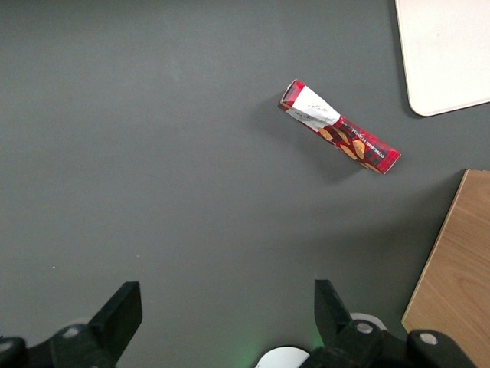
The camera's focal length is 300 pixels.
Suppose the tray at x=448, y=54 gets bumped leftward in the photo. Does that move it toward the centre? yes
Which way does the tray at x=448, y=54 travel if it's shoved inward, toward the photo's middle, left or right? left
